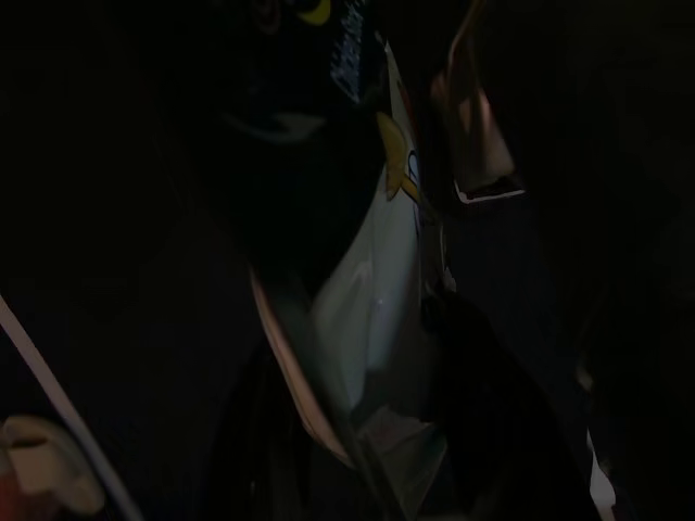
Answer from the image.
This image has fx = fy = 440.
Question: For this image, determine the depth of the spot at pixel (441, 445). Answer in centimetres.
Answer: I'd say 8.1 centimeters.

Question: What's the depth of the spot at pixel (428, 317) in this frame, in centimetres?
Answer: It's roughly 8.3 centimeters from the lens.

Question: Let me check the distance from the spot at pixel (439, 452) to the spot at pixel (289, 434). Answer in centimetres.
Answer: Close to 2.9 centimeters.

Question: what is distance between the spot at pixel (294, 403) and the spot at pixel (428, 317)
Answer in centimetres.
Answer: approx 3.0 centimeters

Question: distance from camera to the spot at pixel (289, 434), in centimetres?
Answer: 7.1 centimeters.

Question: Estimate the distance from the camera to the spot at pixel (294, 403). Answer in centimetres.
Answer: Roughly 7.1 centimeters from the viewpoint.

